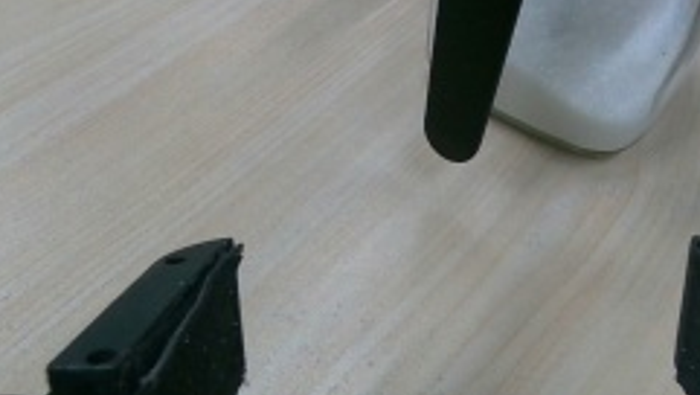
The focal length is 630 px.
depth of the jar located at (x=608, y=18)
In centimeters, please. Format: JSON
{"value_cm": 14.7}

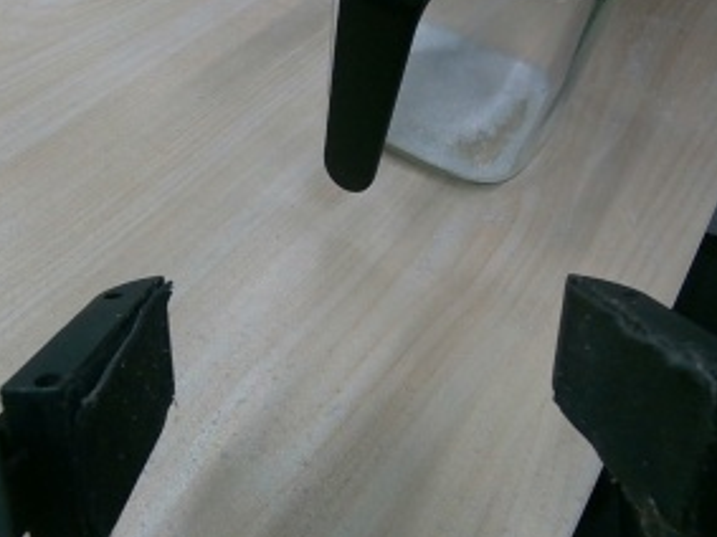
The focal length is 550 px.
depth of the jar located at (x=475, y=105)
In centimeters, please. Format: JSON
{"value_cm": 16.4}

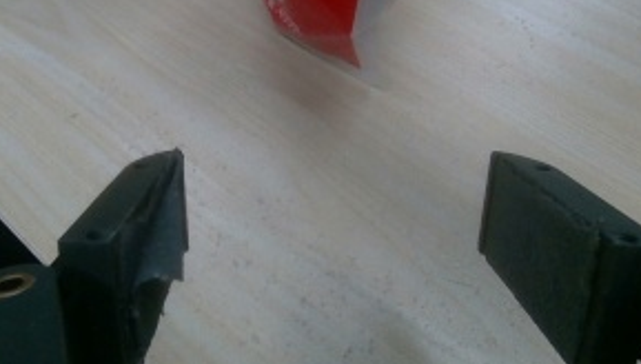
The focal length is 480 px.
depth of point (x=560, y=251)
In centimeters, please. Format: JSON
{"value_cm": 8.0}

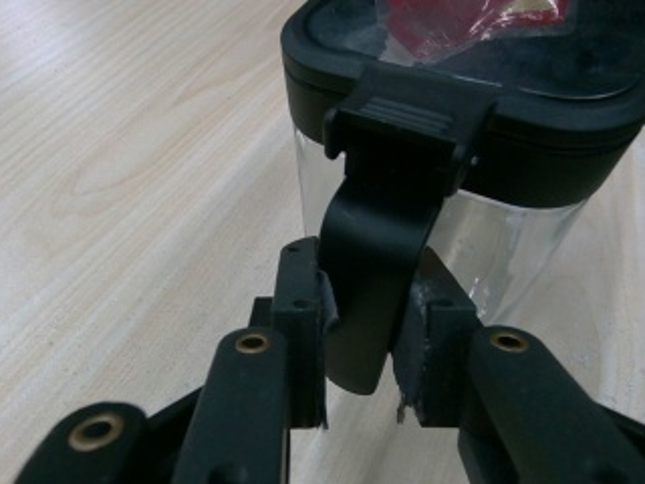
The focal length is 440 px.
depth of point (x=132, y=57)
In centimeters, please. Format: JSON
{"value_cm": 25.5}

